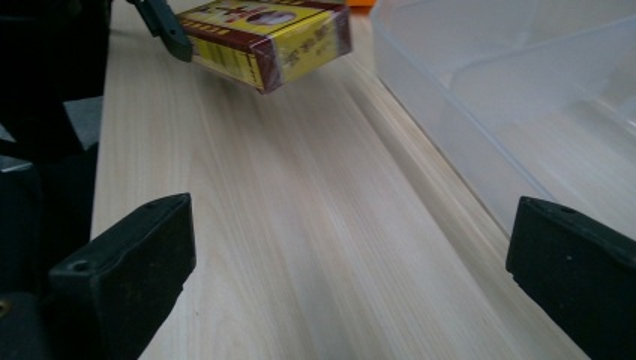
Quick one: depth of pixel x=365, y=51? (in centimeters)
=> 31 cm, roughly.
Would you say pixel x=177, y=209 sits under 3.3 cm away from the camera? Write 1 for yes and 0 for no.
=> 0
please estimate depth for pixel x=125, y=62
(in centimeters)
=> I'd estimate 33 cm.
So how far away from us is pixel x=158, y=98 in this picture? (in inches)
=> That's 11 in.
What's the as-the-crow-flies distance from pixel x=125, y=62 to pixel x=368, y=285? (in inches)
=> Best guess: 13 in.
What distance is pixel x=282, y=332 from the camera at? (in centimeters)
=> It's 15 cm away.
